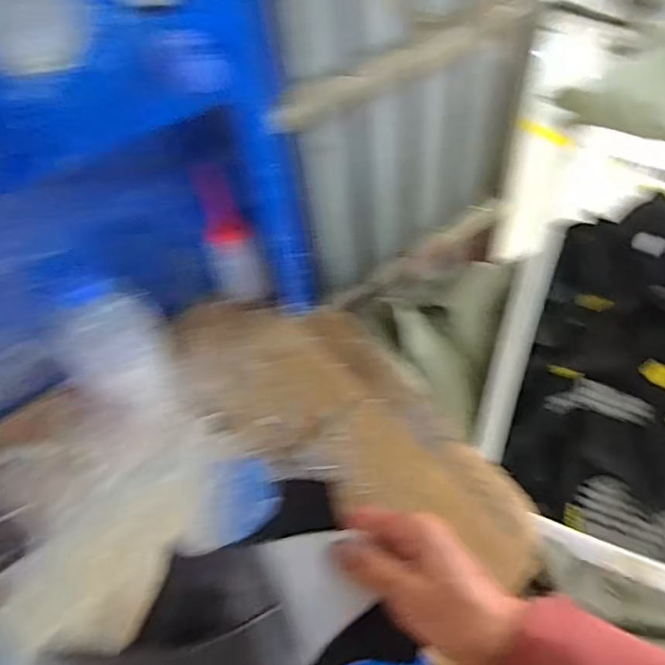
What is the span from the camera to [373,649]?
359 millimetres

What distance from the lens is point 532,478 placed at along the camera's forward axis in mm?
740

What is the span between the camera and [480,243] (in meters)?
1.284

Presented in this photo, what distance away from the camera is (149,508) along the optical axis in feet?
1.873

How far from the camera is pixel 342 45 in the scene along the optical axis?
2.098 ft

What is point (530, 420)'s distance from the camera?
75.9 centimetres

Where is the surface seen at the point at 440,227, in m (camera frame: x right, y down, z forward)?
(0.217, -0.208, 1.048)

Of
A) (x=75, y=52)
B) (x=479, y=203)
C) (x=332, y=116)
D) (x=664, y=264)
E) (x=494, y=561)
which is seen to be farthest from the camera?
(x=479, y=203)

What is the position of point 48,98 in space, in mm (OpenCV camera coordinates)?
(-188, -160, 387)

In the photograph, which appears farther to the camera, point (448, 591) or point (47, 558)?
point (47, 558)

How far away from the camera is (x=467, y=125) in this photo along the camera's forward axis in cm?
86.6

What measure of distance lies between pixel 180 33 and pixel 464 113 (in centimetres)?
56.2

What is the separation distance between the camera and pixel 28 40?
1.143ft

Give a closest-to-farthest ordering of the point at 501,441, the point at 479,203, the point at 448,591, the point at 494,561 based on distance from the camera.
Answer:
the point at 448,591 < the point at 494,561 < the point at 501,441 < the point at 479,203

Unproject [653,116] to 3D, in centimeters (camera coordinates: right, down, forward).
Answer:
(103.5, -69.5, 162.3)

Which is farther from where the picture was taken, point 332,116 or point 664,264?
point 664,264

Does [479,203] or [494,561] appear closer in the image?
[494,561]

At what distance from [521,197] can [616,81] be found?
1.152 metres

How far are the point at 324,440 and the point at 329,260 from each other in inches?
16.35

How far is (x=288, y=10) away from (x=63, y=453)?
52.9cm

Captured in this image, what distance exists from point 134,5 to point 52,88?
78 mm

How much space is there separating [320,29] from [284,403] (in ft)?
1.385

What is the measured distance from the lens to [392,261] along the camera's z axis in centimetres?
101.1
